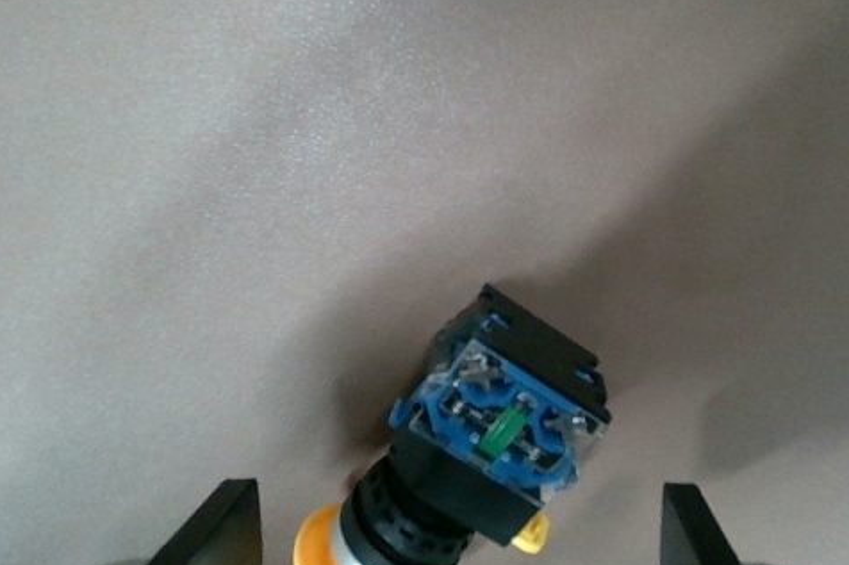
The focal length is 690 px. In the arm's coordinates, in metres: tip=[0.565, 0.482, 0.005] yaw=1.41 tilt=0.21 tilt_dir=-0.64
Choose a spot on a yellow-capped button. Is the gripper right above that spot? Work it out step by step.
Yellow-capped button: at (475, 480)
Going straight down, the gripper lands at: (467, 499)
Gap right in the picture: about 0.006 m
Gap up in the picture: about 0.022 m
Picture right, in the arm's axes = (cos(yaw), sin(yaw)) = (cos(1.41), sin(1.41)) = (0.160, 0.987)
Picture up, in the arm's axes = (-sin(yaw), cos(yaw)) = (-0.987, 0.160)
Move = gap right * picture right + gap up * picture up = 0.006 * (0.160, 0.987) + 0.022 * (-0.987, 0.160) = (-0.021, 0.009) m
Goal = tip + move = (0.565, 0.482) + (-0.021, 0.009) = (0.544, 0.491) m
Distance to move = sqrt((-0.021)^2 + 0.009^2) = 0.023 m
Lined up (within 0.02 m)? 0.023 >= 0.02, so no
